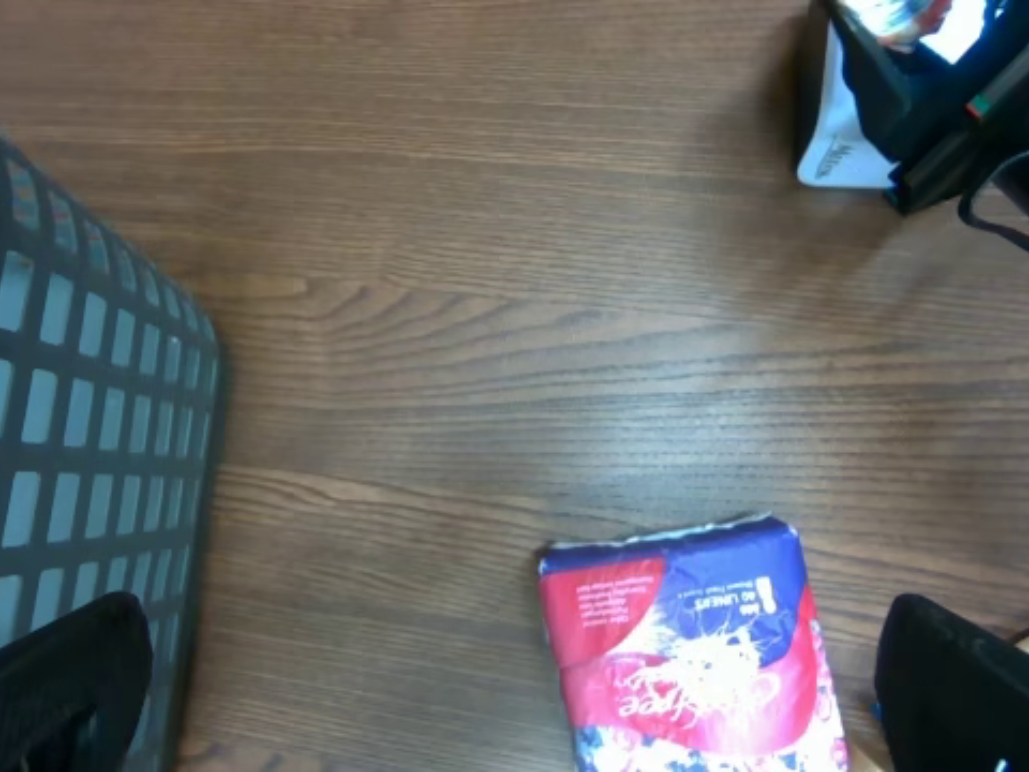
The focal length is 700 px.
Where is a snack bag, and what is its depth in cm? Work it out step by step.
Pixel: (678, 610)
Edges: (562, 677), (821, 640)
Size in pixels = √((821 − 562)² + (677 − 640)²) = 262 px
Physical size ≈ 12.9 cm
Distance from the camera = focal length × physical size / size in pixels = 700 × 12.9 / 262 = 34.5 cm
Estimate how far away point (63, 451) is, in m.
0.264
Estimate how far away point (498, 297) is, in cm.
43.8
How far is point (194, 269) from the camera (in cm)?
46.0
